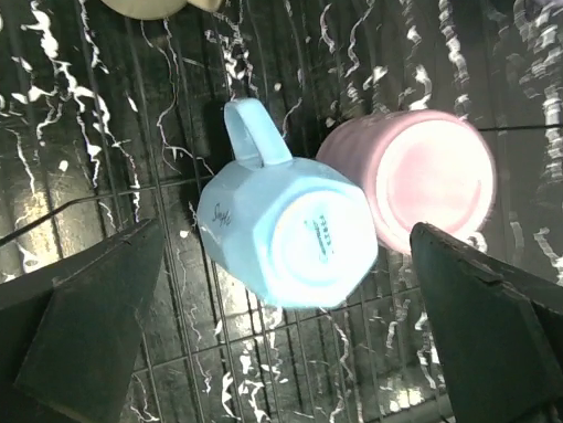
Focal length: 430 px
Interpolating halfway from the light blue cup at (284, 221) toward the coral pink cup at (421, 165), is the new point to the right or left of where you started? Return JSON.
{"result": "right"}
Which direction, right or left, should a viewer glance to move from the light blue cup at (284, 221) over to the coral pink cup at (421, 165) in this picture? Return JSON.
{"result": "right"}
